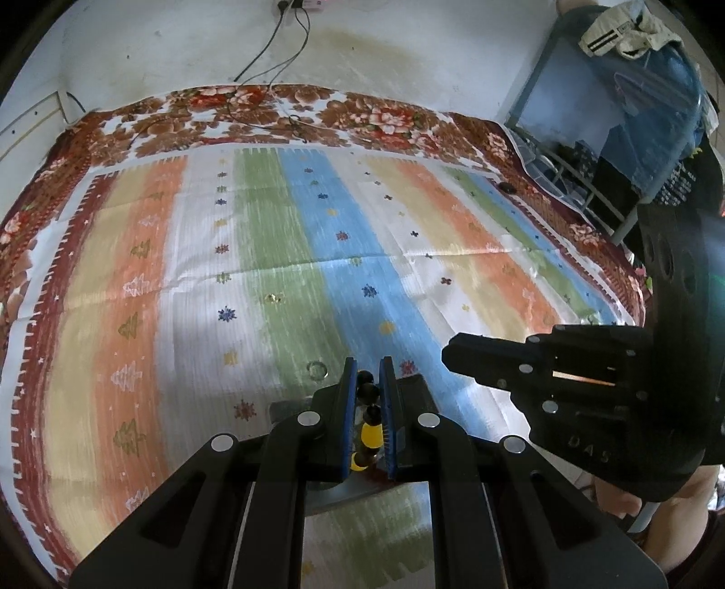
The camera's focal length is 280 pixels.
Prompt: Does pixel (x=559, y=206) appear closer to the camera than pixel (x=483, y=297) in this picture?
Response: no

Prompt: Tell me the distance between the camera and pixel (x=531, y=183). [inches]
Response: 39.8

Prompt: Give me the range from the camera to pixel (x=214, y=326). [inches]
Response: 11.1

Prompt: From this vantage point, how far off is pixel (x=532, y=123)? [inches]
Response: 46.3

Prompt: Could you estimate how far pixel (x=592, y=212) is from the camera? [inches]
Response: 35.1

